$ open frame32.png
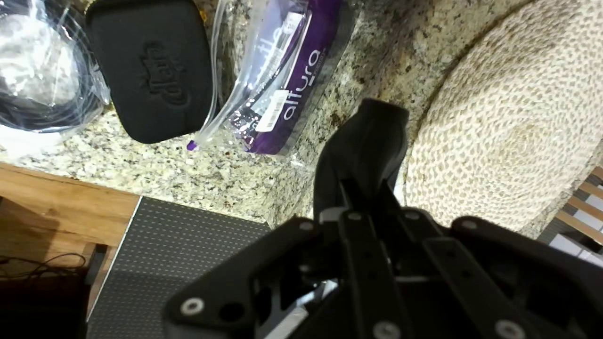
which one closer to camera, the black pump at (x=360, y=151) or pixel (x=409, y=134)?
The black pump at (x=360, y=151)
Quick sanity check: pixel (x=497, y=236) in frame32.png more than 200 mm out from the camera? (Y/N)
N
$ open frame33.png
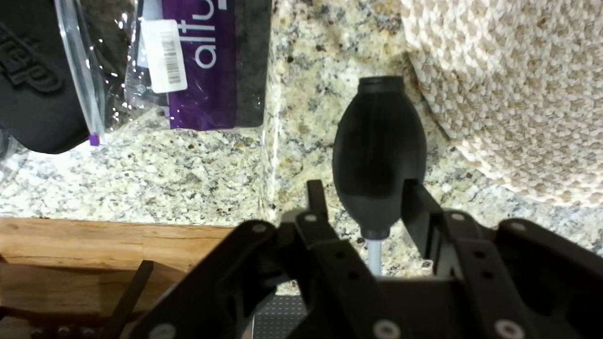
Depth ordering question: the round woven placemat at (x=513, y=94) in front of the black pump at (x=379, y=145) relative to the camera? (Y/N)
N
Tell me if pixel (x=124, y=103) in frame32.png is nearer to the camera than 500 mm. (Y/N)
Y
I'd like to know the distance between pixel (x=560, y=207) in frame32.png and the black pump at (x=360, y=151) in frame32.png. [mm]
Approximately 651 mm
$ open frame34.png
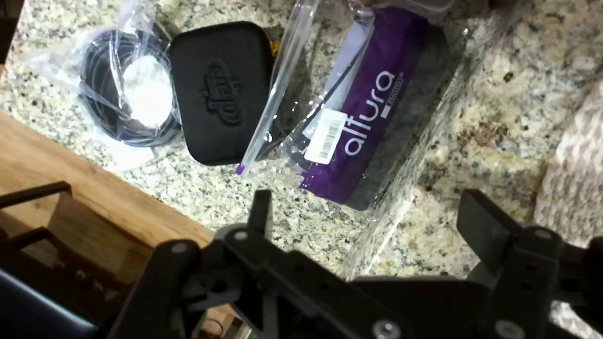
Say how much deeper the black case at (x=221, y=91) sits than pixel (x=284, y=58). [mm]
Approximately 50 mm
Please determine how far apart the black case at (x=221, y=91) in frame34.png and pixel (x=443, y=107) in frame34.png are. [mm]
Approximately 215 mm
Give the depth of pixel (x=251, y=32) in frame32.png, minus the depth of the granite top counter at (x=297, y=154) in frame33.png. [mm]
138 mm
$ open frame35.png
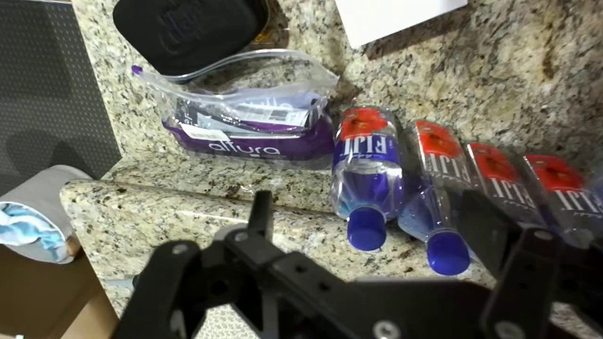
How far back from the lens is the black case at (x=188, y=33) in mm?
Approximately 321 mm
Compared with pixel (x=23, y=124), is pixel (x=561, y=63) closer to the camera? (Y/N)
Y
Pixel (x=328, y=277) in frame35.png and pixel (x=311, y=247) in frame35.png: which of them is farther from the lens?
Pixel (x=311, y=247) in frame35.png
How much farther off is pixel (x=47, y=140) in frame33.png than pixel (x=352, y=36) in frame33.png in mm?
Approximately 54 mm
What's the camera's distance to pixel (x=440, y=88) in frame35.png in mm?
Approximately 372 mm
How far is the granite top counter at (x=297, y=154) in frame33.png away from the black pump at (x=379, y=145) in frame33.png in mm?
Approximately 80 mm
